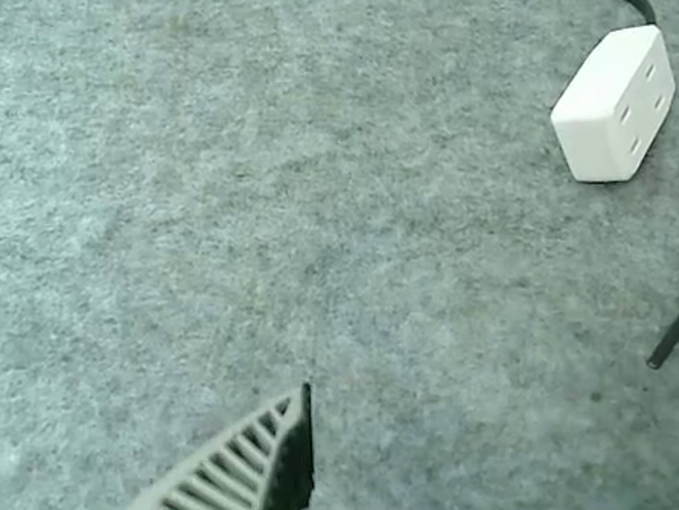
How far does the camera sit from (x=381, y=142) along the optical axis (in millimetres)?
212

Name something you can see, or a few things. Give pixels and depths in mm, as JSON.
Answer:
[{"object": "desk", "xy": [203, 192], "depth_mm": 208}]

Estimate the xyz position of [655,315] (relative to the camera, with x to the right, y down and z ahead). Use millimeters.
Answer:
(85, 16, 182)

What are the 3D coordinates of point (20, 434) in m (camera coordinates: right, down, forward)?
(-0.081, 0.046, 0.179)

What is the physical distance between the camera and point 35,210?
20.7 centimetres

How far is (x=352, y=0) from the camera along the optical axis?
237 mm

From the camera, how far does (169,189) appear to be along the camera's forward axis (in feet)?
0.684

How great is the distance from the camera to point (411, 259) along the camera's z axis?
19.4 cm

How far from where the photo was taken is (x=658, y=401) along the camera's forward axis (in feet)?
0.569

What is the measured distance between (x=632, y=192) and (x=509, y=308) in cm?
5.2

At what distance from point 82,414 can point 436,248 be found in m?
0.104

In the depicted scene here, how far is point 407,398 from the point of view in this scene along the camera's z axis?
0.177 metres

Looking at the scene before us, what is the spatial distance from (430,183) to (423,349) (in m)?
0.052

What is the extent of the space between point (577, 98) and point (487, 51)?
0.163 feet

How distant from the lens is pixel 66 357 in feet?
0.615
